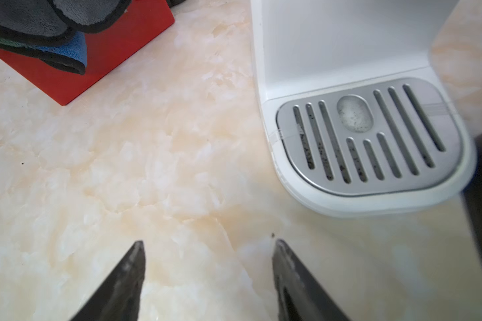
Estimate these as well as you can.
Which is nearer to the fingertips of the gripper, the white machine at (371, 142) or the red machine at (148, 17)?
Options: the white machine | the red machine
the white machine
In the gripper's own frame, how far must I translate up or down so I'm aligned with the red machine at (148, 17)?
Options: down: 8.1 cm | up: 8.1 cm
up: 8.1 cm
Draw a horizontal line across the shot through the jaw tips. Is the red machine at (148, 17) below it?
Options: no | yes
no
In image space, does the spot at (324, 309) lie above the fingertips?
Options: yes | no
no
